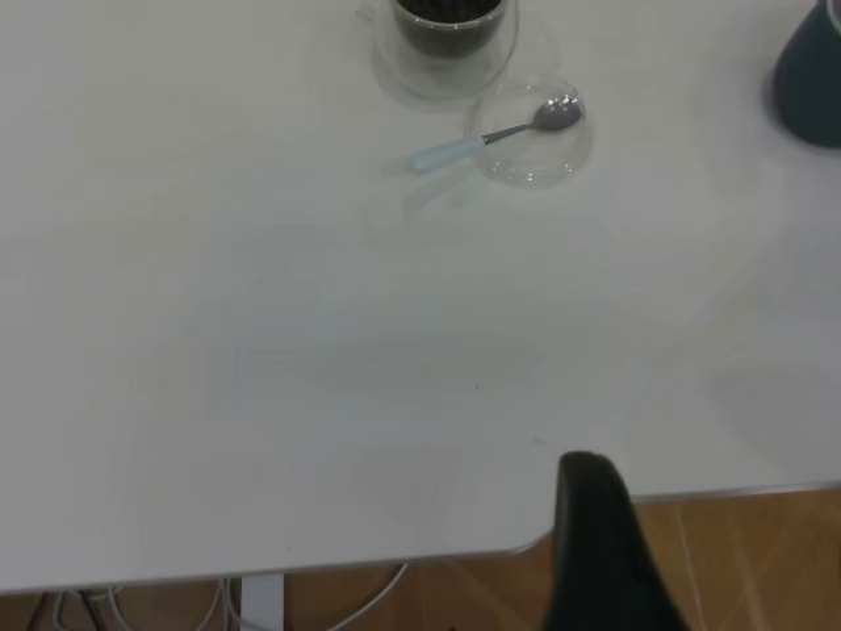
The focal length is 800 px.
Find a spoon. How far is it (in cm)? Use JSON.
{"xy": [556, 115], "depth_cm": 57.6}
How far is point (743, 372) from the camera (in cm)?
50.5
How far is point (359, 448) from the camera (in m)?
0.48
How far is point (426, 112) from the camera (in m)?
0.59
